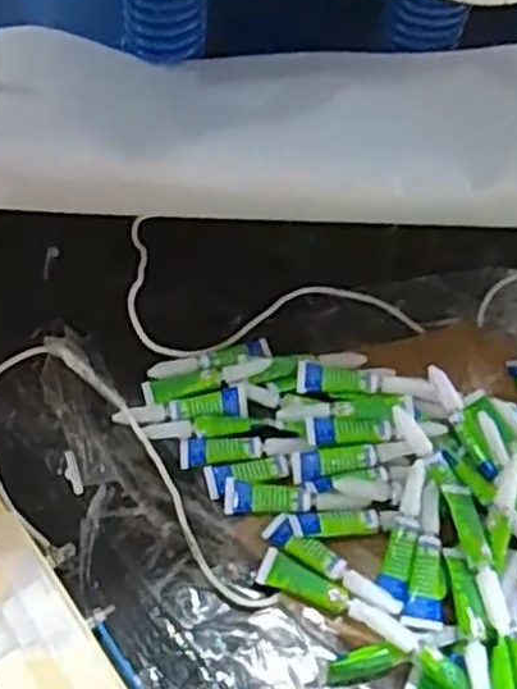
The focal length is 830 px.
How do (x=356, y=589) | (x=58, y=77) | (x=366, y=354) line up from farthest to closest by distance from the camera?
(x=366, y=354) > (x=356, y=589) > (x=58, y=77)

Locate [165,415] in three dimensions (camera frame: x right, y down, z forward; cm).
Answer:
(-5.8, 4.4, 51.1)

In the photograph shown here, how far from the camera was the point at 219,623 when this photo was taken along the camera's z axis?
1.512ft

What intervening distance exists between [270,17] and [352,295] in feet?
0.691

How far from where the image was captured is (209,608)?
1.520 feet

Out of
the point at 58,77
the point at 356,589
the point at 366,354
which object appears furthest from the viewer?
the point at 366,354

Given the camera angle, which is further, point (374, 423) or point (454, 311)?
point (454, 311)

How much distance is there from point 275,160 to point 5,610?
0.873ft

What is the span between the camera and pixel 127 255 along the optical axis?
58.6 centimetres

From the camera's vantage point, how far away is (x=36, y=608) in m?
0.410

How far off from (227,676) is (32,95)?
322 mm

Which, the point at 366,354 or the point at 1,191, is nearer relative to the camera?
the point at 1,191

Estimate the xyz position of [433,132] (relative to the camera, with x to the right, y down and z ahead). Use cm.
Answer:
(9.0, -11.1, 44.4)

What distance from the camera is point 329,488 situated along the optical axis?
1.612ft

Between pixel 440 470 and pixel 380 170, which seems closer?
pixel 380 170

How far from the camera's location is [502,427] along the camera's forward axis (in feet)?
1.693

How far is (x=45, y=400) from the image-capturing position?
507 mm

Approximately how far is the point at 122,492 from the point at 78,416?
0.184 feet

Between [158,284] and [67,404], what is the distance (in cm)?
11.7

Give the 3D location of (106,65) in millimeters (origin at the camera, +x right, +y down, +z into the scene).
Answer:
(-81, -149, 433)

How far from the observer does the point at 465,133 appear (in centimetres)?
44.3

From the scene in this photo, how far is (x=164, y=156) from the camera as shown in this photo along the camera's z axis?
423 mm

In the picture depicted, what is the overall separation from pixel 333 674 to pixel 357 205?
24.7 cm
